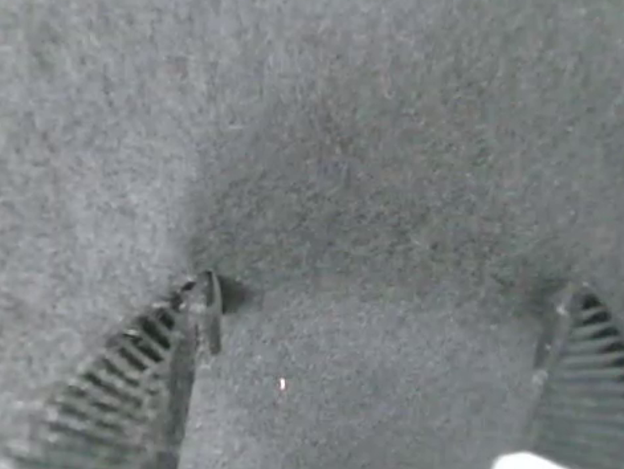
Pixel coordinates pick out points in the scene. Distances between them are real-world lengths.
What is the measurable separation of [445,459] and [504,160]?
0.072 metres

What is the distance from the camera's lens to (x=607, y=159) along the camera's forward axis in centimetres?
11.6

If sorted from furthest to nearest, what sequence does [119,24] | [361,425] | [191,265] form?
[361,425]
[191,265]
[119,24]

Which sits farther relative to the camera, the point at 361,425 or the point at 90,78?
the point at 361,425

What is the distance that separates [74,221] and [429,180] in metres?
0.067

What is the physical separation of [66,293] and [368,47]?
7.5cm

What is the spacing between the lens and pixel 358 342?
0.423 ft

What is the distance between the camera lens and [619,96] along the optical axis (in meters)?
0.111

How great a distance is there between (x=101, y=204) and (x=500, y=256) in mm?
78

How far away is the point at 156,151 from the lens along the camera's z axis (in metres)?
0.107

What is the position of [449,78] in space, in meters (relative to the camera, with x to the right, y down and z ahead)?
(0.024, -0.027, 0.107)

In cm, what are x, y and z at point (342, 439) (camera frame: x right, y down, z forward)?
(0.7, 4.6, 14.0)

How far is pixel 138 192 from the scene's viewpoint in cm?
11.0

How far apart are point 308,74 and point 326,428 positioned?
79 mm

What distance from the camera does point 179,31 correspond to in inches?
3.89

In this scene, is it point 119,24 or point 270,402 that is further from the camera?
point 270,402

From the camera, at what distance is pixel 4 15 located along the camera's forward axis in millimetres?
95

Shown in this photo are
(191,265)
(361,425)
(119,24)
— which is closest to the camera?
(119,24)

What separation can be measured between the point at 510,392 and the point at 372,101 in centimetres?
7.3

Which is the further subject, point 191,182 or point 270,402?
point 270,402

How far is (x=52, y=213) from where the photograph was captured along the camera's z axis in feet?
0.362

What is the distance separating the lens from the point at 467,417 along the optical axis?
14.0 cm

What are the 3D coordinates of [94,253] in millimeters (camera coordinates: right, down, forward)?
(-42, 4, 114)
